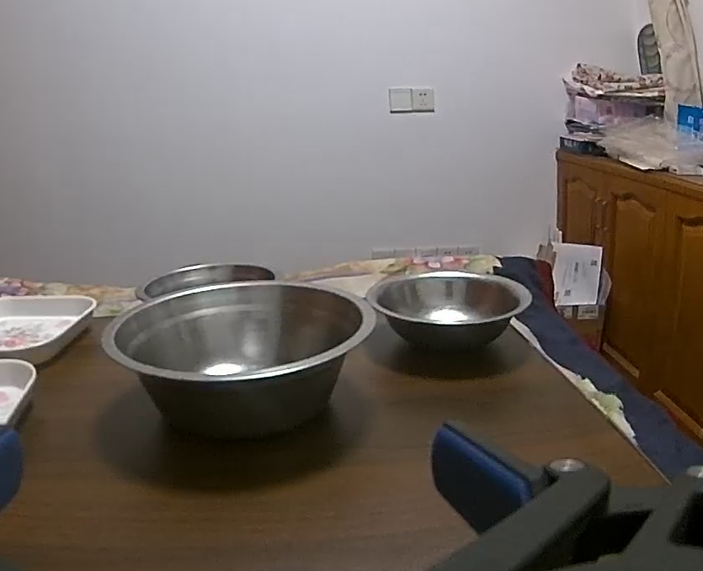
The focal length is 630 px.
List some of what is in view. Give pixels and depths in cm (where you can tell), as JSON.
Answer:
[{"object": "large bowl", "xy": [238, 354], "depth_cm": 46.1}, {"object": "small bowl", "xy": [449, 308]}]

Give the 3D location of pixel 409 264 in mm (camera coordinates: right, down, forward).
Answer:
(152, -54, 1615)

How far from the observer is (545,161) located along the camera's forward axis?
238.7 cm

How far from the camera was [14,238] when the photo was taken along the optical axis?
2.24m

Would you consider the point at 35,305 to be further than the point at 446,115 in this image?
No

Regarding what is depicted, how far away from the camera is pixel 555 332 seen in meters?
1.25

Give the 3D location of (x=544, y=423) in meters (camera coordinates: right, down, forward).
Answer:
(0.124, 0.086, 0.374)

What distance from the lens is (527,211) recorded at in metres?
2.44

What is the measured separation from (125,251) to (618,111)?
195.7 centimetres

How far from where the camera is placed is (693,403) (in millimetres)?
1529

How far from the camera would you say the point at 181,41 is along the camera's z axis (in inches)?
83.25

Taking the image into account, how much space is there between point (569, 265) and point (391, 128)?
32.86 inches

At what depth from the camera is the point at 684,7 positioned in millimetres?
1843

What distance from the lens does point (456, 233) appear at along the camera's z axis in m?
2.43

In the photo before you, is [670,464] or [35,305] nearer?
[35,305]

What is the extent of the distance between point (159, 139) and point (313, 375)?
2.07 m

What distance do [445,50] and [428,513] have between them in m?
2.21

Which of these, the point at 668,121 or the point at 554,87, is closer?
the point at 668,121
